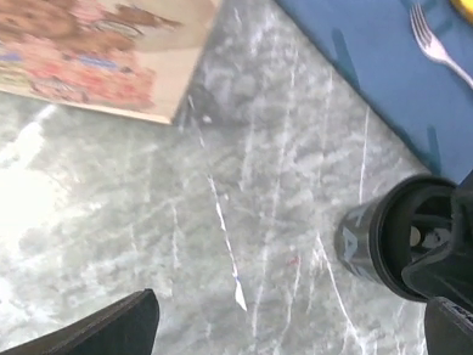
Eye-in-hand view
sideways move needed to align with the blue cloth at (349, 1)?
37 mm right, roughly.

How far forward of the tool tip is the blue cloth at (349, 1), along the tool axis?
346 mm forward.

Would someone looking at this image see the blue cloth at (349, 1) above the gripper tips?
Yes.

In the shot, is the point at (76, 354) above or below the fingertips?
The point at (76, 354) appears below the fingertips in the shot.

